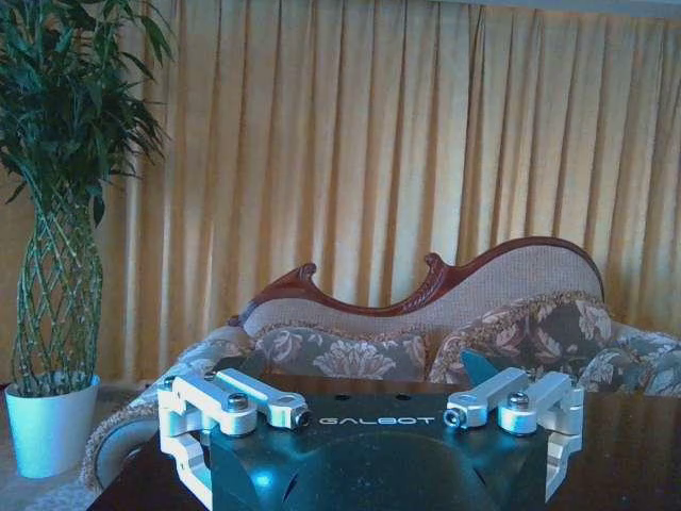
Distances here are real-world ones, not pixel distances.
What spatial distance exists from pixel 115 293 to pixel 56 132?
3.530 feet

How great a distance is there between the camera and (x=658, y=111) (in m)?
2.437

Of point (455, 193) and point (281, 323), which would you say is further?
point (455, 193)

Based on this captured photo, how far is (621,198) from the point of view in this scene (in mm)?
2489

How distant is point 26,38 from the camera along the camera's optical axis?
156.5 cm

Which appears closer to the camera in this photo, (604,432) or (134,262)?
(604,432)

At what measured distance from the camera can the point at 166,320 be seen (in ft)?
7.921

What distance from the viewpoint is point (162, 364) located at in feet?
7.928

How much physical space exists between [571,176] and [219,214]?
2078mm

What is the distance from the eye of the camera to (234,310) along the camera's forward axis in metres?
2.436

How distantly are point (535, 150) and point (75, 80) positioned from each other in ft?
7.628

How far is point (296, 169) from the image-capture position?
2.385 meters

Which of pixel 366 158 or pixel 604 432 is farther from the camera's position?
pixel 366 158

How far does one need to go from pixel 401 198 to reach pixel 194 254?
124.2 centimetres

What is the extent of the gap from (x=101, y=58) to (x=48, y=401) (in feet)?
4.631

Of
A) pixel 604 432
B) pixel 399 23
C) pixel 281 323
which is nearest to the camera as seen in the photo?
pixel 604 432

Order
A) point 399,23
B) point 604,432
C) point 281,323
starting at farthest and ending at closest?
point 399,23
point 281,323
point 604,432

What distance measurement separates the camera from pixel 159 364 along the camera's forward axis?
244.5 centimetres

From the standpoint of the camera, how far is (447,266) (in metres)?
1.921

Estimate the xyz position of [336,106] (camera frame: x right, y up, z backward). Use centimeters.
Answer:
(-2.9, 86.4, -236.3)

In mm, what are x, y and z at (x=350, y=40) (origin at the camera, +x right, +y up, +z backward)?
(49, 1227, -2338)

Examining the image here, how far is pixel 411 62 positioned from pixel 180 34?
129.8cm

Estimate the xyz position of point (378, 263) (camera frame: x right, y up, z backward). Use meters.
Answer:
(0.212, -0.022, -2.442)
